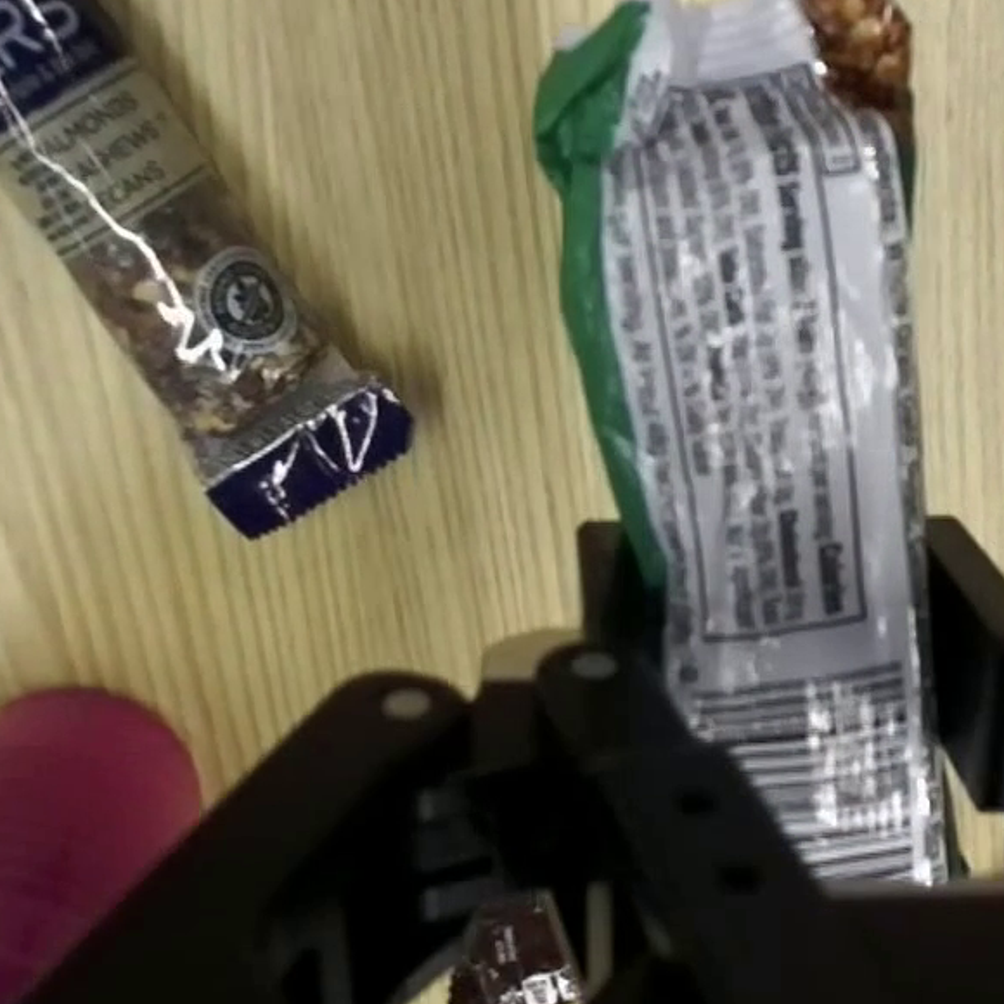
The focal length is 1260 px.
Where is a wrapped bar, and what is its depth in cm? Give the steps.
Location: (767, 360)
Edge pixels: (595, 435), (918, 413)
Size in the image = sqrt((918 - 595)^2 + (435 - 413)^2) = 324 px
Actual size: about 3.5 cm
Distance from the camera = focal length * actual size / size in the image = 1260 * 3.5 / 324 = 13.6 cm
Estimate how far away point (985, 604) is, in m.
0.141
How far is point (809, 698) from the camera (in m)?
0.149
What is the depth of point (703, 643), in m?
0.148
